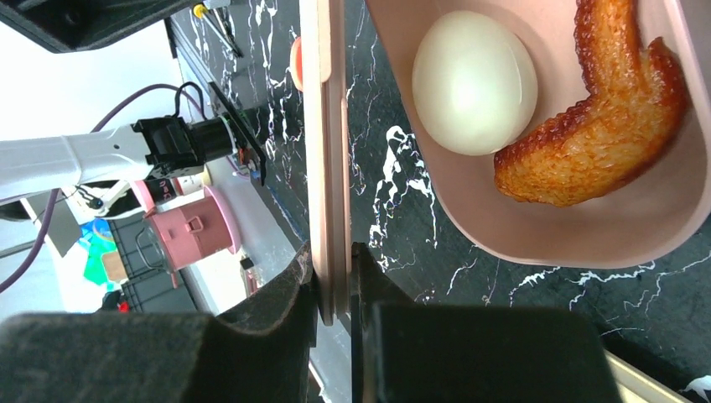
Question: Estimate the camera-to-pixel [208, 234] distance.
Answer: About 862 millimeters

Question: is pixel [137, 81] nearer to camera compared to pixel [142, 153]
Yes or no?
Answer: No

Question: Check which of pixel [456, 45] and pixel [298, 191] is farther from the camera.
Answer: Pixel [298, 191]

